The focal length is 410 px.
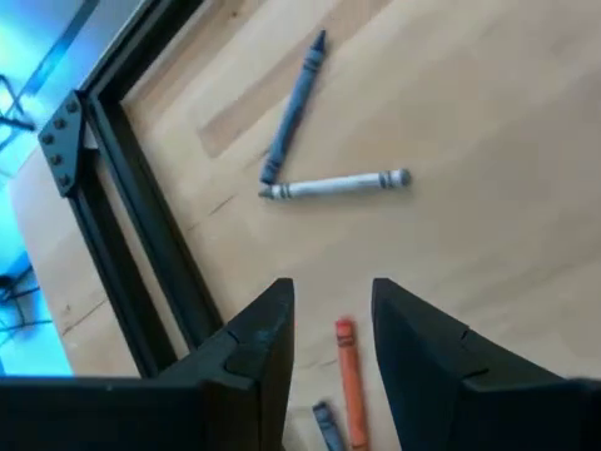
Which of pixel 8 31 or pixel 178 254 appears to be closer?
pixel 178 254

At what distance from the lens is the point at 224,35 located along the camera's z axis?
265mm

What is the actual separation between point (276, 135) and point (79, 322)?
253 mm

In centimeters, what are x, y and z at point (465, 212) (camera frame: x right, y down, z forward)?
(8.0, -0.6, 19.8)

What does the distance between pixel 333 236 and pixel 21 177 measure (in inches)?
13.05

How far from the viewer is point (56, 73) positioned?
192.1 cm

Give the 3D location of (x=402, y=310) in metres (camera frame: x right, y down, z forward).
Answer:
(0.021, 0.017, 0.083)

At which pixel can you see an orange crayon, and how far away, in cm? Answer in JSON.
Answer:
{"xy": [346, 376], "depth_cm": 22.9}

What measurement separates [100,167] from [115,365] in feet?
0.526

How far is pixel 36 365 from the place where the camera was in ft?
6.853

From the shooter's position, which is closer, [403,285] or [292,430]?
[403,285]

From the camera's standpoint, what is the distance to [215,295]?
27.8 cm

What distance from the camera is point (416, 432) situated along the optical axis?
7.6cm

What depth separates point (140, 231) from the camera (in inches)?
11.22

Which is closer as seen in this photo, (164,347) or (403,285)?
(403,285)

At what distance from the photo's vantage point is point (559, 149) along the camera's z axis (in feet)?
0.583

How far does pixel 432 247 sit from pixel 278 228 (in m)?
0.093

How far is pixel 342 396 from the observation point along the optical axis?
234mm
